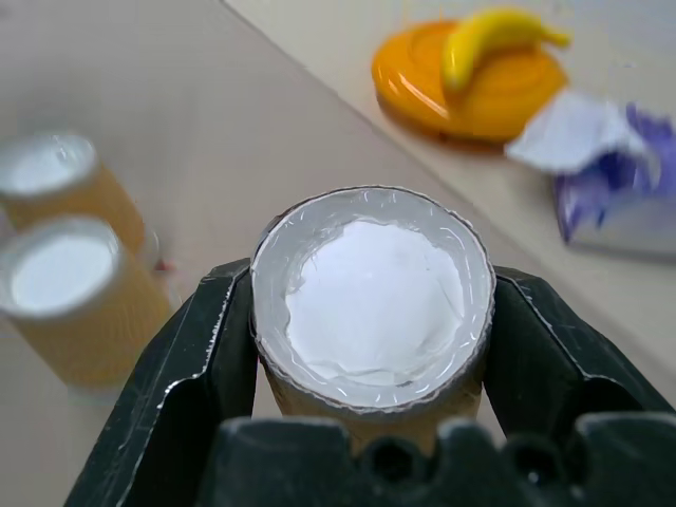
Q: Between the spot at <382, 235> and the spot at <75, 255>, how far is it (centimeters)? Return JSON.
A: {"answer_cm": 15.4}
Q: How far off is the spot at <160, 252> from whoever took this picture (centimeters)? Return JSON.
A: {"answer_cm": 28.5}
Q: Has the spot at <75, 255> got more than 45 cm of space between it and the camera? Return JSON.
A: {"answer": false}
